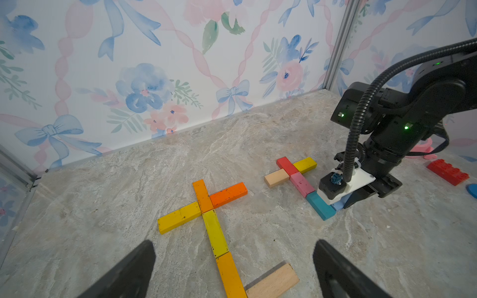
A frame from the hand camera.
**Question:** What is the separation between the fingertips and the red block at 284,163? (Unit: meters)
**Answer:** 0.395 m

**Question:** How much more must the gripper move forward for its fingers to be level with the orange top block at 226,196? (Unit: meters)
**Answer:** 0.245 m

**Question:** Is the orange top block at 226,196 sitting left or right of the fingertips?
**Answer:** Left

